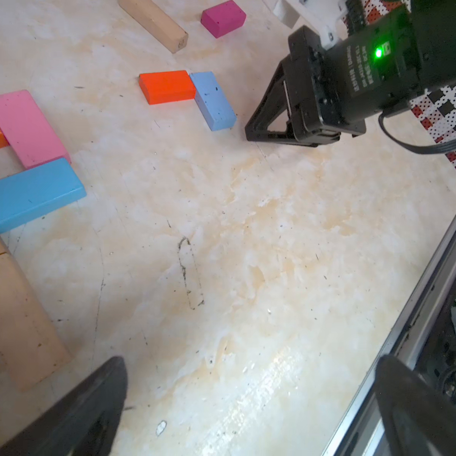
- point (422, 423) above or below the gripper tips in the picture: below
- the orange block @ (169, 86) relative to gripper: 3 inches left; 3 inches up; 9 inches forward
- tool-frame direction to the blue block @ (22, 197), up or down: up
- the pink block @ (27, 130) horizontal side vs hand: left
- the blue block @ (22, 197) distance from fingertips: 7 inches
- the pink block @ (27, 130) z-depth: 7 inches
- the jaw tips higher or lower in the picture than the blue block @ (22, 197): lower
